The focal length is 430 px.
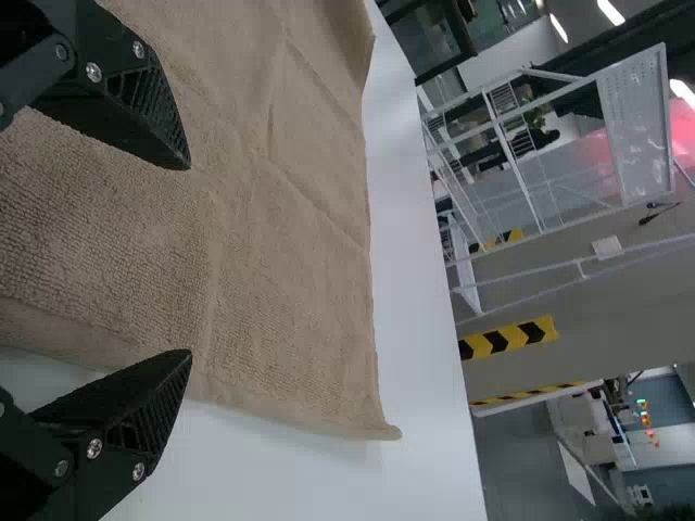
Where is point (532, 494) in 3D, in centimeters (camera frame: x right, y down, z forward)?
(161.0, 212.2, 378.8)

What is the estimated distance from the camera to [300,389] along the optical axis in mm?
274

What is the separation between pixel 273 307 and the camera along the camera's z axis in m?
0.278

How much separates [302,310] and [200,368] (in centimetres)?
10.3

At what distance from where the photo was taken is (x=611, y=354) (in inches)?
92.45

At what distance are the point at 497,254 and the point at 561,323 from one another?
23.04 inches

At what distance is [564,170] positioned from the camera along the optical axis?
2632mm

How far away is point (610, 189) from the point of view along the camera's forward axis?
2.349 meters

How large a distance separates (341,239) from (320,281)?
0.068 metres

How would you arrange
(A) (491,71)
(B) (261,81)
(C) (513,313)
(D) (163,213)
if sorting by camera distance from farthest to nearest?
(A) (491,71) → (C) (513,313) → (B) (261,81) → (D) (163,213)

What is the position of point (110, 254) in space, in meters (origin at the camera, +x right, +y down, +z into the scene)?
(-0.110, -0.002, 0.192)

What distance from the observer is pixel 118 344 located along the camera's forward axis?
0.180m

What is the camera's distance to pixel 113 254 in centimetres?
19.4

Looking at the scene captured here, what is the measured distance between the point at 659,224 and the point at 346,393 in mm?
2368

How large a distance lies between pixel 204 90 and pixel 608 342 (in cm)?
248.8

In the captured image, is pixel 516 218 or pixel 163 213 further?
pixel 516 218

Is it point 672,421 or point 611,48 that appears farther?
point 672,421

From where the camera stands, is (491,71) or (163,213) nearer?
(163,213)

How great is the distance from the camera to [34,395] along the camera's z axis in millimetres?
151

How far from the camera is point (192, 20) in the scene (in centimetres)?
31.3

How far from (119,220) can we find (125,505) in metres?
0.122

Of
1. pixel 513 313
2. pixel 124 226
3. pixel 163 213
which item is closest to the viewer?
pixel 124 226

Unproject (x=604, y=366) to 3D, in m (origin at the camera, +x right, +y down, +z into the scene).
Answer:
(1.460, 0.631, 2.461)
